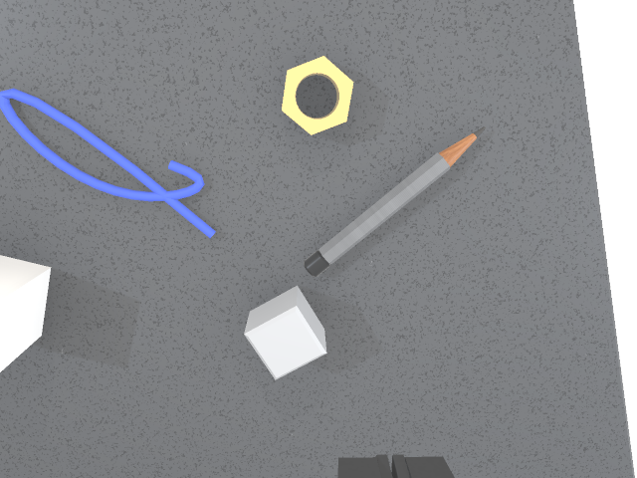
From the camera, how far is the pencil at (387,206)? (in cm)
20.2
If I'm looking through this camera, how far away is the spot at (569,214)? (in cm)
21.5
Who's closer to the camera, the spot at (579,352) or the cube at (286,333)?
cube at (286,333)
